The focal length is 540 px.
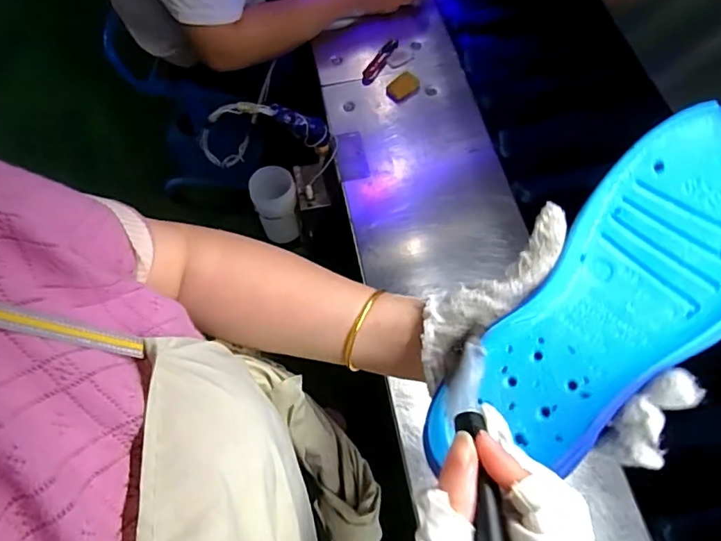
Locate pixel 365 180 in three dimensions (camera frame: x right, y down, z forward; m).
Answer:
(0.008, -0.136, 0.803)

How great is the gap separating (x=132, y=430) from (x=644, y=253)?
283 mm

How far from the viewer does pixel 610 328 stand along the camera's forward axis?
0.31 m

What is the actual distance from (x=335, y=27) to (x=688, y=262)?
0.80 m

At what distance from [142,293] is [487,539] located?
0.650ft

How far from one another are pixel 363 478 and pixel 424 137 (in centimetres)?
55.9

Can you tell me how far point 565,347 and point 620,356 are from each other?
0.091ft

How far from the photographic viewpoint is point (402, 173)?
32.11 inches

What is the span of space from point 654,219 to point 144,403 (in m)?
0.29

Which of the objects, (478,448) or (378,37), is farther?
(378,37)

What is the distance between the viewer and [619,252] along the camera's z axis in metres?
0.32

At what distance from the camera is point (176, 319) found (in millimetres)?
280

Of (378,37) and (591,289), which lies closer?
(591,289)

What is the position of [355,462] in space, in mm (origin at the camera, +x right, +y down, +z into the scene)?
(-4, 160, 460)

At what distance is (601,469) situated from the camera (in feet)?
2.04

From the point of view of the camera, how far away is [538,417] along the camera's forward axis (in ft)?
1.01

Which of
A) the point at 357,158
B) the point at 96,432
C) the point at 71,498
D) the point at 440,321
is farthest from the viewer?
the point at 357,158

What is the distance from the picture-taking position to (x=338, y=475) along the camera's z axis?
432 millimetres

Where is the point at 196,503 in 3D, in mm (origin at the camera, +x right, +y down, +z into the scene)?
(-68, 96, 226)

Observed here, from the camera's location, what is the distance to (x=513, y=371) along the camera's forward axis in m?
0.32

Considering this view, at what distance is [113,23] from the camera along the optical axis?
1.08 m

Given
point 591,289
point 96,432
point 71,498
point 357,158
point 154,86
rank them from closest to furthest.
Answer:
1. point 71,498
2. point 96,432
3. point 591,289
4. point 357,158
5. point 154,86

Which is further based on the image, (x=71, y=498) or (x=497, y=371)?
(x=497, y=371)
